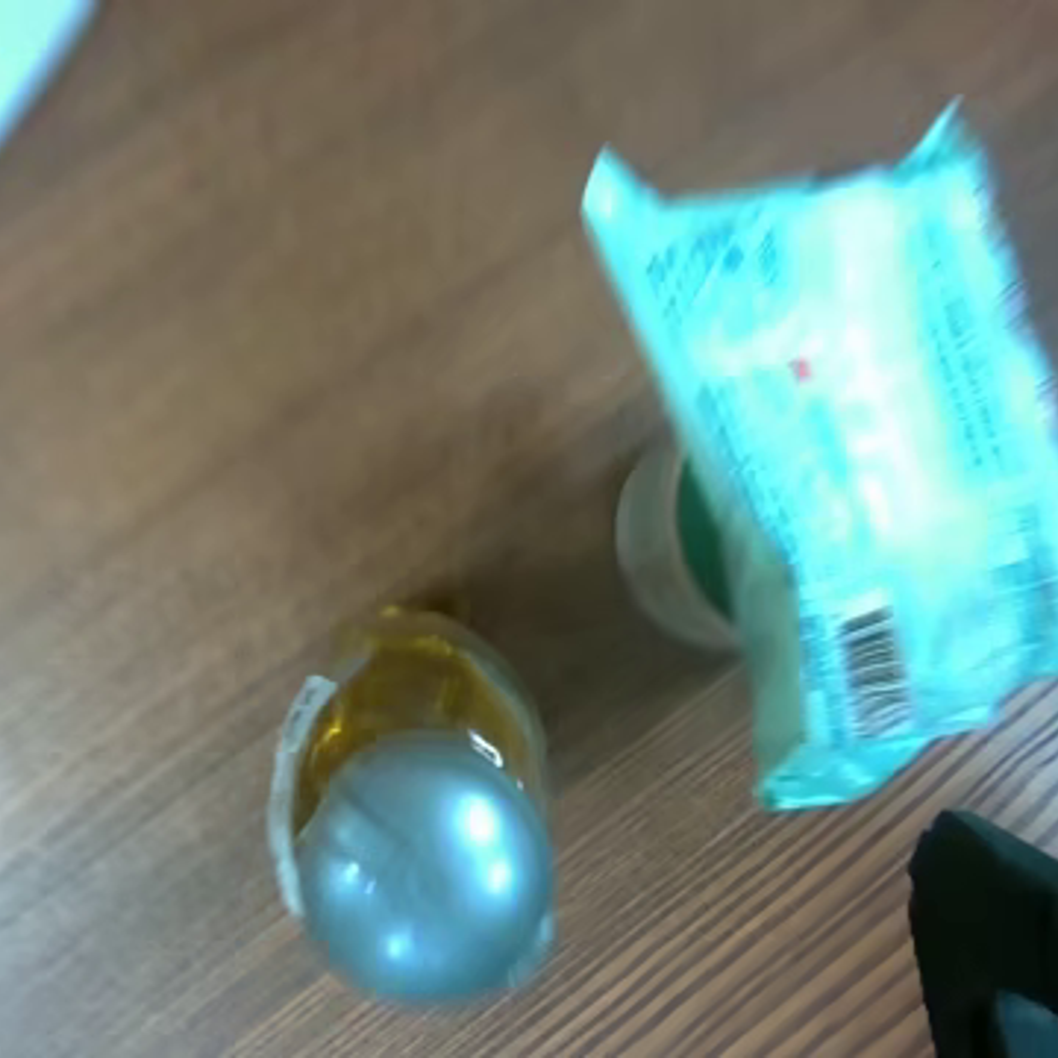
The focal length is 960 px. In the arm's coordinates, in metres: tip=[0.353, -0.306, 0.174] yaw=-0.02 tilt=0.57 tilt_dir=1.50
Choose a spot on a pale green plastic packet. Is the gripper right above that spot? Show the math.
Pale green plastic packet: at (818, 295)
Spot straight below the gripper: (411, 833)
Error right in the image: about 0.075 m
Error up in the image: about 0.088 m
Image right, in the arm's axes = (cos(yaw), sin(yaw)) = (cos(-0.02), sin(-0.02)) = (1.000, -0.020)
Image up, in the arm's axes = (-sin(yaw), cos(yaw)) = (0.020, 1.000)
Move = error right * image right + error up * image up = 0.075 * (1.000, -0.020) + 0.088 * (0.020, 1.000) = (0.077, 0.086) m
New position = tip + move = (0.353, -0.306) + (0.077, 0.086) = (0.430, -0.220) m
Distance to move = sqrt(0.077^2 + 0.086^2) = 0.115 m
Lined up (within 0.02 m)? 0.115 >= 0.02, so no
